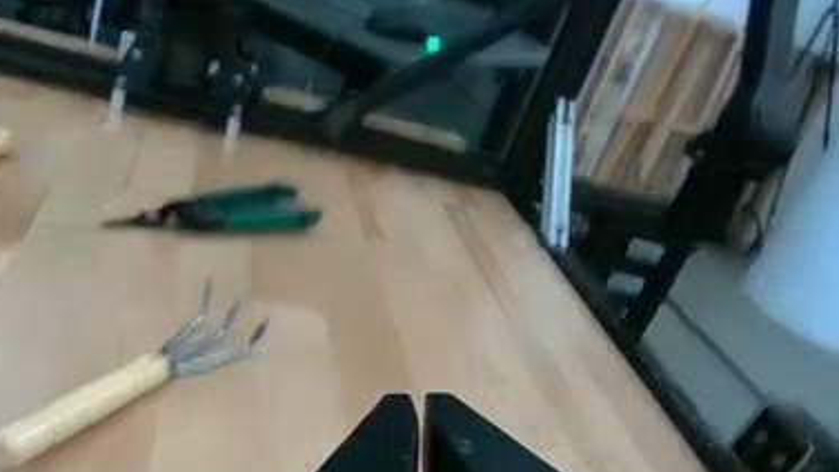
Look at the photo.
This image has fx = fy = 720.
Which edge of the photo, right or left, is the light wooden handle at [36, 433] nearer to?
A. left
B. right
A.
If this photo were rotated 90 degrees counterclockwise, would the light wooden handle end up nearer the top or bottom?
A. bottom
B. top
A.
